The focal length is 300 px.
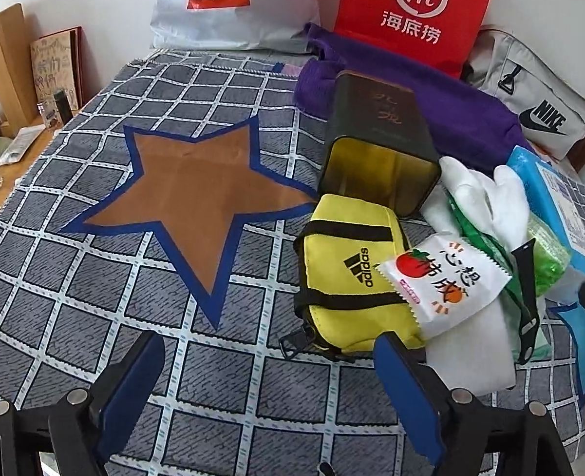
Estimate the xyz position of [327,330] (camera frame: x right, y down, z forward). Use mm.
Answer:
(18, 45, 141)

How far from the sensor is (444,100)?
387mm

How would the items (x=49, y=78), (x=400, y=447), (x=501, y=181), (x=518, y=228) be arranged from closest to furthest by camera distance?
(x=400, y=447), (x=518, y=228), (x=501, y=181), (x=49, y=78)

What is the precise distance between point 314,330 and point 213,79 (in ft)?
1.009

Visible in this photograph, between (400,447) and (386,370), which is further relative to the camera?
(400,447)

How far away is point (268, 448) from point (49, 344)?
0.454 feet

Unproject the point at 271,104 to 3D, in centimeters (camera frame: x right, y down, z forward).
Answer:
(-2.0, -13.9, 29.0)

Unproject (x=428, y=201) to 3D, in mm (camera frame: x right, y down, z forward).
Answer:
(114, -31, 232)

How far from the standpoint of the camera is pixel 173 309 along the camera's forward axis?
157mm

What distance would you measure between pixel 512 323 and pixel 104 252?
0.283 metres

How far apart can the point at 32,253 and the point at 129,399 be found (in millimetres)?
161

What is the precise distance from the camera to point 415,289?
14.9 cm

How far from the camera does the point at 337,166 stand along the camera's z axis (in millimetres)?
200

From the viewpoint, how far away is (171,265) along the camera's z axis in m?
0.172

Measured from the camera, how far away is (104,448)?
0.049 m

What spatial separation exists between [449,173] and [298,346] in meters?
0.162

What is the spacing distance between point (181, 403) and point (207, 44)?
1.430 ft

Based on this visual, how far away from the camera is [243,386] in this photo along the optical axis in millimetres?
141

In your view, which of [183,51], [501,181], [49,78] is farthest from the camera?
[49,78]

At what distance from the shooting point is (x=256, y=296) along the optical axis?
17.1cm

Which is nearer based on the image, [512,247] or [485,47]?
[512,247]

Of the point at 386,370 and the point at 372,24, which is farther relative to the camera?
the point at 372,24

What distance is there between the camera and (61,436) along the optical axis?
0.139 feet
